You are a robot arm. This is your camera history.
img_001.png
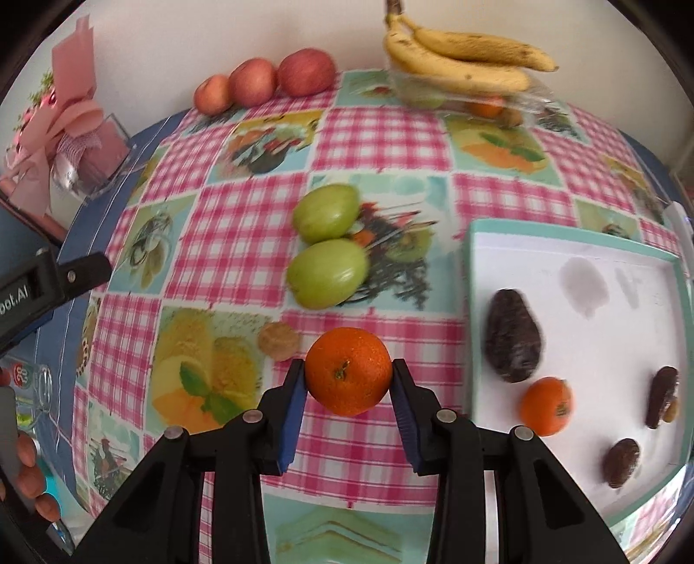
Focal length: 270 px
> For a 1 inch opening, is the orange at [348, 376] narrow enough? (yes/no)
No
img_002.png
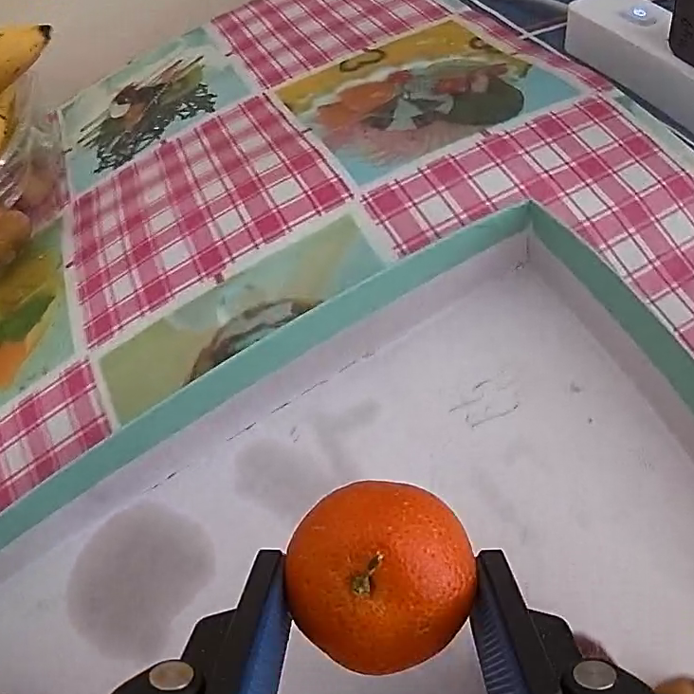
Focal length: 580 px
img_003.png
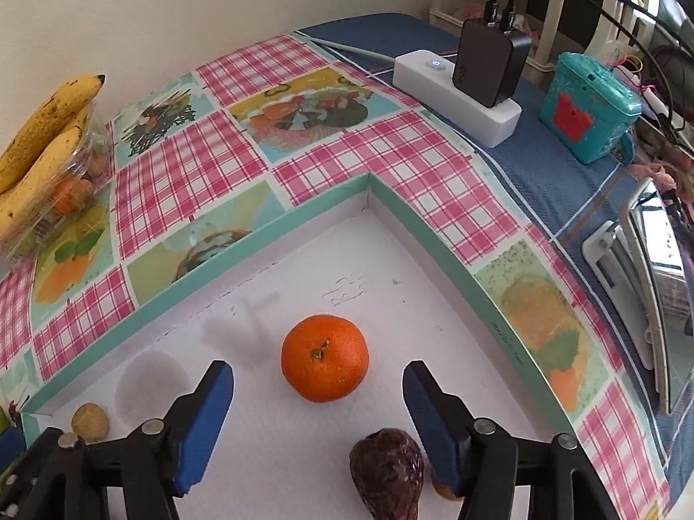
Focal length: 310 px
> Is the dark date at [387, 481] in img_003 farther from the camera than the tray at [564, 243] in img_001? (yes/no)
No
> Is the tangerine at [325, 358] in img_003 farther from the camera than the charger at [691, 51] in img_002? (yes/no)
No
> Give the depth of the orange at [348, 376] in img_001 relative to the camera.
Approximately 3.8 inches
